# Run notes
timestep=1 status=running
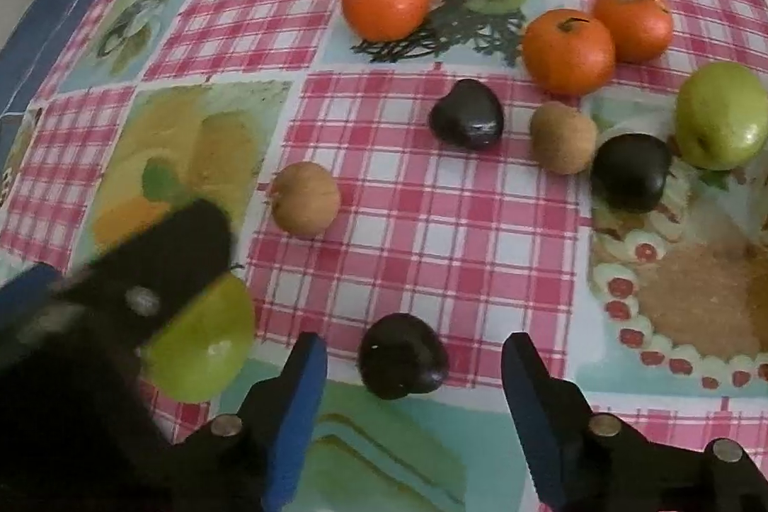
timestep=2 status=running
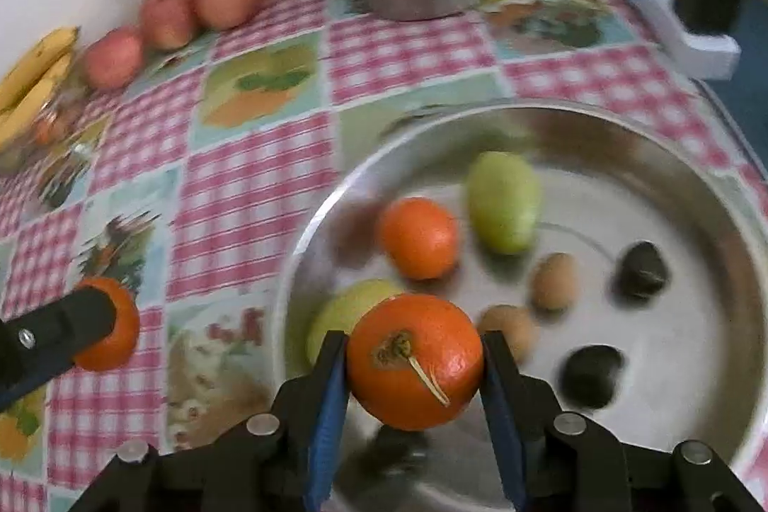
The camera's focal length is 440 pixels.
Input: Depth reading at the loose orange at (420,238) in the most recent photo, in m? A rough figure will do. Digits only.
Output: 0.20
